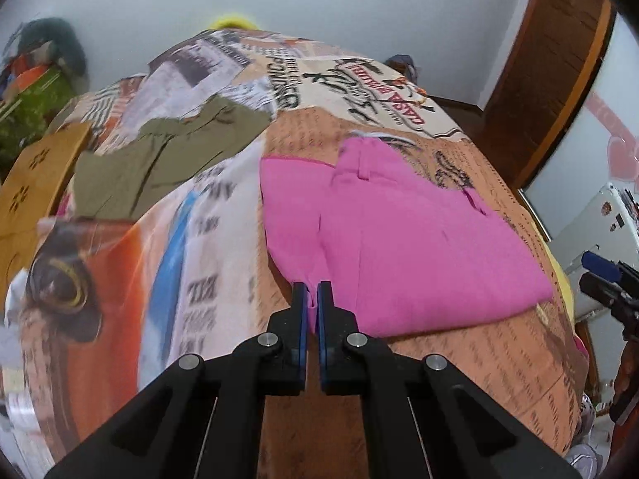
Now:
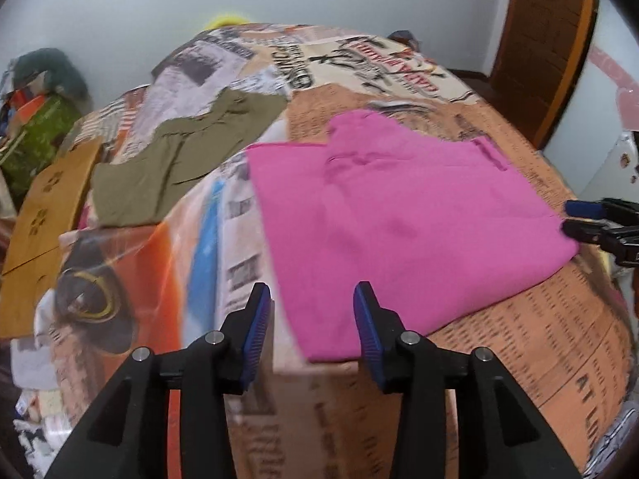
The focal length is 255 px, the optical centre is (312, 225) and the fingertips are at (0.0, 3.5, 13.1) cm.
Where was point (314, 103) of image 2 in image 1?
[296, 126]
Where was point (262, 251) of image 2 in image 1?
[222, 271]
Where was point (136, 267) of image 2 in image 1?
[107, 263]
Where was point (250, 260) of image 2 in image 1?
[211, 278]
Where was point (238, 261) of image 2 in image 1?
[199, 277]
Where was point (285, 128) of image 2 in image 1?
[263, 148]
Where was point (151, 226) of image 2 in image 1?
[125, 225]
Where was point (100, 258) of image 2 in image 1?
[75, 249]
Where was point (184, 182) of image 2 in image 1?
[162, 185]
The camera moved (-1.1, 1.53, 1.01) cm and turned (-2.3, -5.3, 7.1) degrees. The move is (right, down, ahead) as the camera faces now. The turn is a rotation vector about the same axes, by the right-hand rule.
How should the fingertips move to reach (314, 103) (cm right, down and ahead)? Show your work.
Same point in image 1: (296, 126)
Lens distortion: too large to triangulate
Depth by eye ≈ 27.5 cm
Right of the camera ≈ 0.2 cm
Down from the camera ≈ -14.3 cm
From the fingertips = (right, down, depth) - fingertips = (0.2, -14.3, 27.5) - (0.0, 3.5, 13.1) = (0.2, -17.8, 14.4) cm
Between the fingers? no
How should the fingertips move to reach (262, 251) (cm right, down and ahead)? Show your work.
Same point in image 1: (222, 271)
Lens distortion: too large to triangulate
Depth by eye ≈ 16.3 cm
Right of the camera = (x - centre x) * depth / focal length = (262 - 312) * 16.3 / 255 = -3.2 cm
Down from the camera = (y - centre y) * depth / focal length = (251 - 225) * 16.3 / 255 = 1.7 cm
From the fingertips = (right, down, depth) - fingertips = (-3.2, 1.7, 16.3) - (0.0, 3.5, 13.1) = (-3.2, -1.8, 3.2) cm
Between the fingers? no
